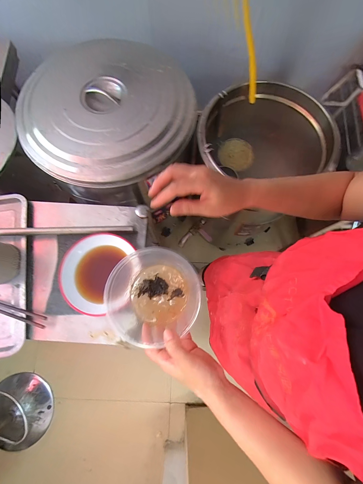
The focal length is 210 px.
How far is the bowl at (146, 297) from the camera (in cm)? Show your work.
Opposite edges: (152, 246), (152, 348)
Actual size: about 17.5 cm
Size in the image = 348 - 246 = 102 px
Depth = focal length * actual size / size in the image = 210 * 17.5 / 102 = 36.0 cm
